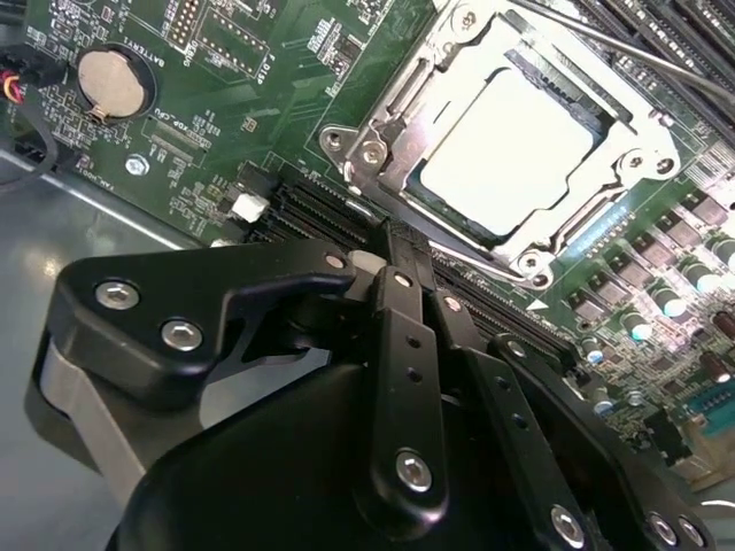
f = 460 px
**How far away does the cpu at (505, 142) sit from the point where this was shot (cm)? A rough figure will do.**
~14 centimetres

**Camera distance of the coin battery at (113, 80) (cm)? A rough figure will do.**
~14 centimetres

**depth of point (466, 263)
Report lengths in cm. A rough figure will do.**
~17 centimetres

**For this image, determine the depth of point (207, 141). Report lengths in cm. A rough figure will do.**
~15 centimetres

